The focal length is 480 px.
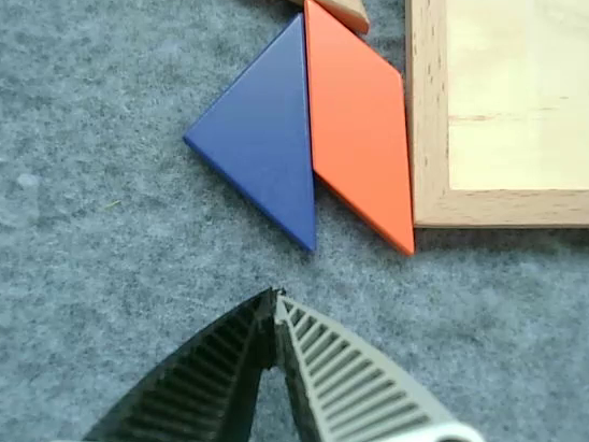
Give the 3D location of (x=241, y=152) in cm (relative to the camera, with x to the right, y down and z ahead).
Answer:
(-1.4, -1.8, 12.8)

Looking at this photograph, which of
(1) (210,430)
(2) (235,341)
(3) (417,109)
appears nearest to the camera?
(1) (210,430)

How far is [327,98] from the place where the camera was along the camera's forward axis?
0.422 feet

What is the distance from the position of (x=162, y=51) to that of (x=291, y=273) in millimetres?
73

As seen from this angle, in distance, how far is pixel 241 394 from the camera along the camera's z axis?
97mm

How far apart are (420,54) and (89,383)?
12.6cm

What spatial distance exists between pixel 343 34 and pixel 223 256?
6.8cm

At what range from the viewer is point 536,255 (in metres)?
0.13

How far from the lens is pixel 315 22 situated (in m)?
0.13

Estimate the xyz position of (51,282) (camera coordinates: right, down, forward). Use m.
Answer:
(-0.067, 0.017, 0.135)

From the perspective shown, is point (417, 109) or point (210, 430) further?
point (417, 109)

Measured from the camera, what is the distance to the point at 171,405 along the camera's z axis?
0.09 meters

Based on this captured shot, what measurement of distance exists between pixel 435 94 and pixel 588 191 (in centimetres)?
4.7

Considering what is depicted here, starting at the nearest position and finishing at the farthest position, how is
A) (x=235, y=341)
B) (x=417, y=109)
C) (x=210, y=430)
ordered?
(x=210, y=430), (x=235, y=341), (x=417, y=109)

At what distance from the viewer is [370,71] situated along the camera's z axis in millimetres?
129

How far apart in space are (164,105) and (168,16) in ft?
0.09

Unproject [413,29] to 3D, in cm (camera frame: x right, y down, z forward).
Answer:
(3.2, -5.1, 13.0)

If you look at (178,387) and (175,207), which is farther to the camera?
(175,207)

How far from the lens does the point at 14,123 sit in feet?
0.46

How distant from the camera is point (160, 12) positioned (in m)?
0.14

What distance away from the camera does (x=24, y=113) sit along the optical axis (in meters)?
0.14

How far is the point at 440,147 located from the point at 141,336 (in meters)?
0.10

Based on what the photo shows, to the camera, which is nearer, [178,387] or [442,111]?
[178,387]
